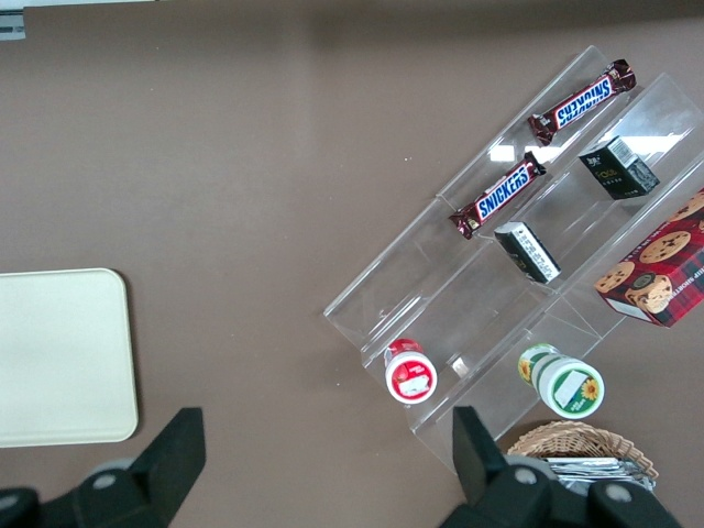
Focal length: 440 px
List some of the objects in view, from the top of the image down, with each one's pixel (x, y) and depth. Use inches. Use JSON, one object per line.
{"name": "small black box", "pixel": [614, 165], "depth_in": 18.7}
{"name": "chocolate bar", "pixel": [473, 216], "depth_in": 20.9}
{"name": "chocolate bar", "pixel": [527, 252], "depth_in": 18.1}
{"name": "clear plastic tray", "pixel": [469, 307], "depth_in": 24.5}
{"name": "white red bottle", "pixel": [410, 377], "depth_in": 16.2}

